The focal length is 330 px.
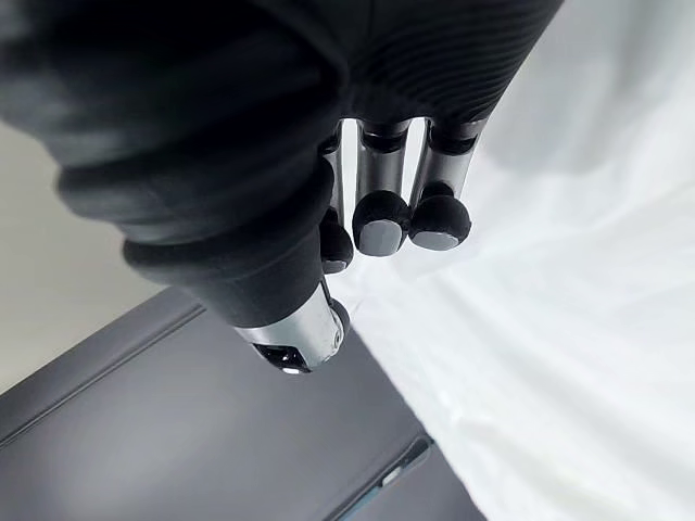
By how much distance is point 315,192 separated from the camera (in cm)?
6.5

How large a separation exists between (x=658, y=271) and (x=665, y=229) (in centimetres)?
2.5

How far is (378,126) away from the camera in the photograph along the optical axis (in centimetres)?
11.4

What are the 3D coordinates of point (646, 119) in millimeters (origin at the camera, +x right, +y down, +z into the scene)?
(138, -68, 144)

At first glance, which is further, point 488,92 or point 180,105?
point 488,92

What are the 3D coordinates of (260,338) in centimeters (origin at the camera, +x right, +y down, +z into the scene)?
(-2.1, 1.8, 9.0)

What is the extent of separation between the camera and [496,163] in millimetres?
208

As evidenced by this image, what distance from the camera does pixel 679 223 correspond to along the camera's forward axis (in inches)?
6.14

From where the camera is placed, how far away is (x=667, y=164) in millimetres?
148

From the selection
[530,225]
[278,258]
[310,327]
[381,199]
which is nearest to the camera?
[278,258]

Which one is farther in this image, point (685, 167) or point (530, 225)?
point (530, 225)

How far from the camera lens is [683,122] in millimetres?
136

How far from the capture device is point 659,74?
13.3cm

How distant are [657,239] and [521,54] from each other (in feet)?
0.521

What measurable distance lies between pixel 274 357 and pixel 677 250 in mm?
203

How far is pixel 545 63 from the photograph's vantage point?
0.163 m

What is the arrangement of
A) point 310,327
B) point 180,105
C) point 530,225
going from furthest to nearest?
point 530,225 > point 310,327 > point 180,105

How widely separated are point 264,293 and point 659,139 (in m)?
0.188

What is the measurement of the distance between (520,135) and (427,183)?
0.332ft

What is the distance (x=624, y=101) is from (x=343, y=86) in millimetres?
161

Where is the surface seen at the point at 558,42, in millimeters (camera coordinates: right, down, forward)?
(105, -109, 154)

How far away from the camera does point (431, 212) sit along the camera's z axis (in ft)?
0.403

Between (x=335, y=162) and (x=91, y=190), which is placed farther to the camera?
(x=335, y=162)
